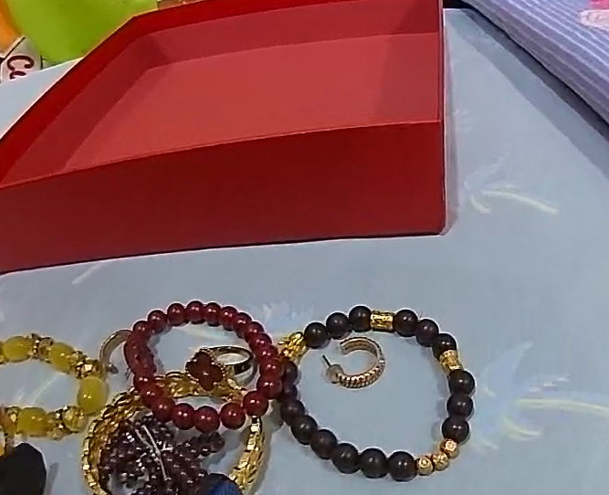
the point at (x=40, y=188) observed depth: 22.9 centimetres.
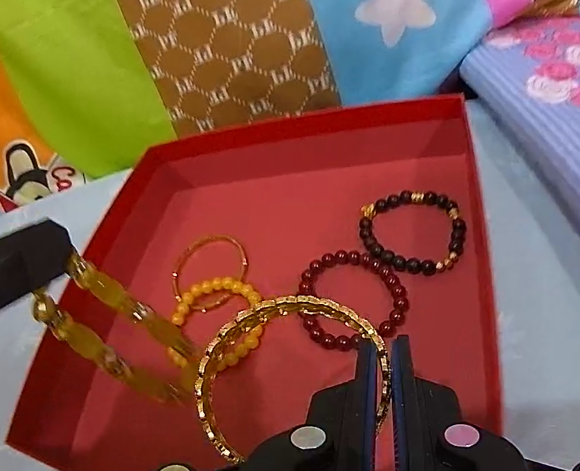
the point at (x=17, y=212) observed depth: 41.5 centimetres.
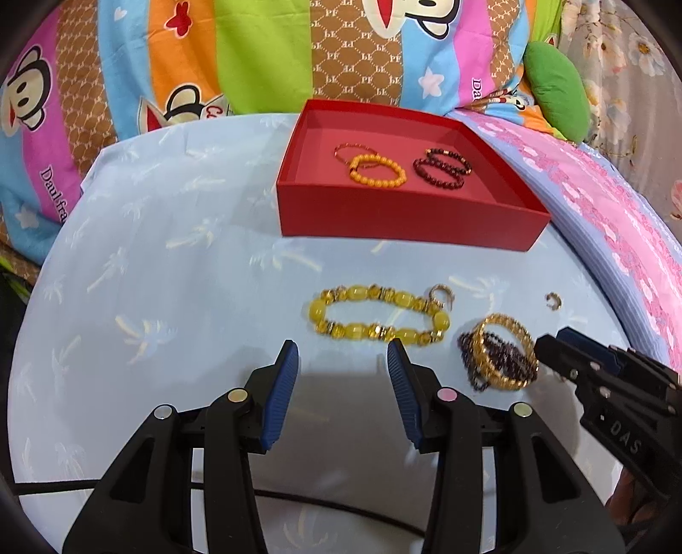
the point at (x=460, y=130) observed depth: 32.9 centimetres.
